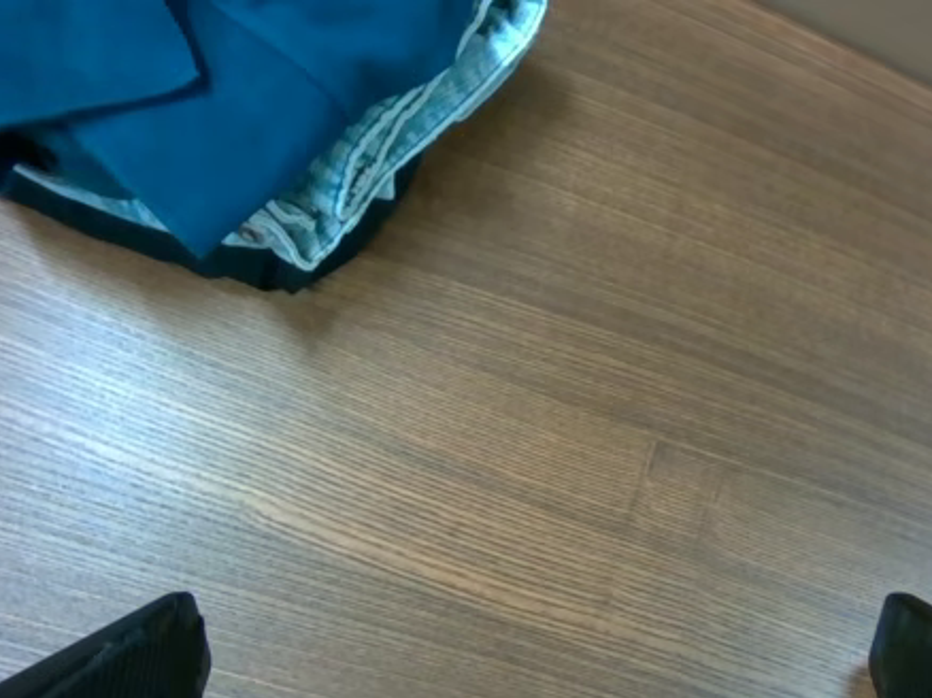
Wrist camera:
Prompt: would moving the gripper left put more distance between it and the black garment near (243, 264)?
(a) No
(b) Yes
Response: (a)

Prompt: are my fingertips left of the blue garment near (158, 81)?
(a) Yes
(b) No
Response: (b)

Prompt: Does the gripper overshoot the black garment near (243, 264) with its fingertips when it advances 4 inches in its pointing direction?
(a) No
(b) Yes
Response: (a)

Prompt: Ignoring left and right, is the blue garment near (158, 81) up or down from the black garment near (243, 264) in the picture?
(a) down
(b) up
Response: (b)

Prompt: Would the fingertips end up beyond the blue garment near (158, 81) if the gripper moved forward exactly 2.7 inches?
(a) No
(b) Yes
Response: (a)

